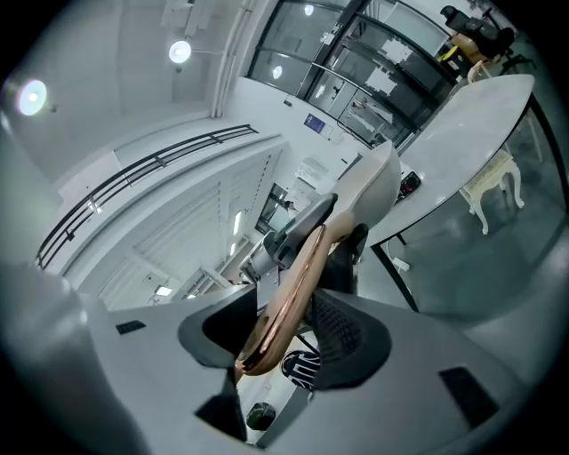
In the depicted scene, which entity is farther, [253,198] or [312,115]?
[253,198]

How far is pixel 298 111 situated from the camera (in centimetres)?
233.3

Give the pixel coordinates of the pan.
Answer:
(377, 187)

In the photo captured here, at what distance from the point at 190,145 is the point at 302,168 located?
230.9 cm

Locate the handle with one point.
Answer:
(290, 298)

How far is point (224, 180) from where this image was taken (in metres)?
2.146

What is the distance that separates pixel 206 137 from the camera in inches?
85.98

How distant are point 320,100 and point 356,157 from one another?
146.1 cm

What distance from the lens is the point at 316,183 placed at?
2974mm

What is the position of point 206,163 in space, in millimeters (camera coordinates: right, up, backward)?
(-1086, 823, -1615)

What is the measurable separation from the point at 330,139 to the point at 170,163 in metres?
2.932

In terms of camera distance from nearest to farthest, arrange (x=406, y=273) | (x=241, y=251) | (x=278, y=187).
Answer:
(x=406, y=273) → (x=278, y=187) → (x=241, y=251)

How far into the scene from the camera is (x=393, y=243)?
112.6 centimetres

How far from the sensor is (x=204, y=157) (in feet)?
5.089

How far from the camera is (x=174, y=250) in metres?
2.121

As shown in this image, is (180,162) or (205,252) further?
(205,252)

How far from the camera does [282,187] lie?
3824 millimetres

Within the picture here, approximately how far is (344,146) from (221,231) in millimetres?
3699

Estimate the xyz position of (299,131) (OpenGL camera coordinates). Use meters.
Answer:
(0.298, 2.030, -2.609)
